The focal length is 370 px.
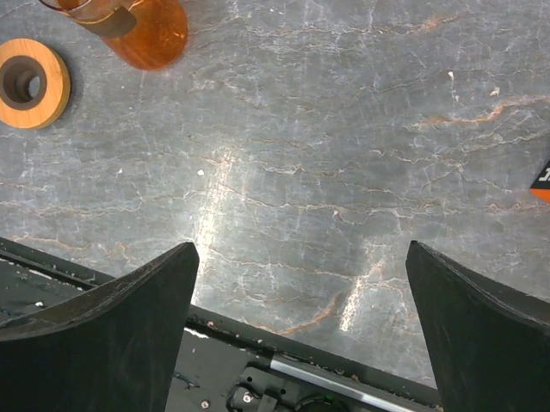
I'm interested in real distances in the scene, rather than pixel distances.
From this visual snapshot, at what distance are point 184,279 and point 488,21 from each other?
39.7 centimetres

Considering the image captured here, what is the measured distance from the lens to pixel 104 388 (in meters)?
0.084

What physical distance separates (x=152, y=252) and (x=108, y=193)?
8.9 cm

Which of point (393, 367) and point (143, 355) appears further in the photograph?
point (393, 367)

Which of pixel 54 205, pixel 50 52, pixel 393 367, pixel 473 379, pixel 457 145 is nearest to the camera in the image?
pixel 473 379

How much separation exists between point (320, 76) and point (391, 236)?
0.617ft

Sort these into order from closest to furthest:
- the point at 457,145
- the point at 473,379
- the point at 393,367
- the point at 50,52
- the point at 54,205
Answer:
the point at 473,379, the point at 457,145, the point at 393,367, the point at 50,52, the point at 54,205

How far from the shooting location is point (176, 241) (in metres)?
0.440

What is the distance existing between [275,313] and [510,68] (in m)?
0.360

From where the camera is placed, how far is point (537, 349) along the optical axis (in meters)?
0.063

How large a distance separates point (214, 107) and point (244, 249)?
0.533 feet

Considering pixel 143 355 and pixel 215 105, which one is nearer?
pixel 143 355

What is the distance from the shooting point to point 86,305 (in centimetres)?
8.9

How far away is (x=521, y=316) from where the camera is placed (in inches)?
2.82

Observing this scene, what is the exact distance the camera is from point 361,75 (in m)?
0.387

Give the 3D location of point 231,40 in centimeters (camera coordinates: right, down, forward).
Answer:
(-4.7, -18.3, 41.4)

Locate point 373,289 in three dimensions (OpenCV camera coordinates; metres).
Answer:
(0.107, 0.091, 0.396)

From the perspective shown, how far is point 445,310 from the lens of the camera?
0.346ft

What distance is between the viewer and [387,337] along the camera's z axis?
0.395 metres

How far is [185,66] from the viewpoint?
0.427 metres

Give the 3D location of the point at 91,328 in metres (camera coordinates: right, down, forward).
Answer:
(-0.038, 0.026, 0.080)

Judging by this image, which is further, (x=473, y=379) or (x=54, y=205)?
(x=54, y=205)

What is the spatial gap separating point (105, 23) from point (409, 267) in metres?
0.336
